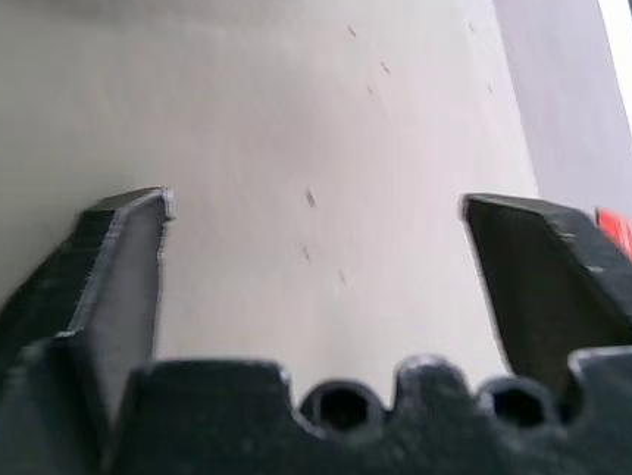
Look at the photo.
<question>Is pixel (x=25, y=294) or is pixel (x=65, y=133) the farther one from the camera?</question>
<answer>Pixel (x=65, y=133)</answer>
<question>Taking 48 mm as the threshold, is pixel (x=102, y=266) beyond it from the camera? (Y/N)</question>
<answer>Y</answer>
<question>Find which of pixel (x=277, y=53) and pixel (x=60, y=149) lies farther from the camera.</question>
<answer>Pixel (x=277, y=53)</answer>
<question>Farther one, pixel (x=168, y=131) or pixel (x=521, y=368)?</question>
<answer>Pixel (x=168, y=131)</answer>
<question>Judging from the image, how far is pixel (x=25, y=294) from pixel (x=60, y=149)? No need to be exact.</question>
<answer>Roughly 38 mm</answer>
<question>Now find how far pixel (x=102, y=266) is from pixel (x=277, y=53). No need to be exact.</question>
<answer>Roughly 100 mm</answer>
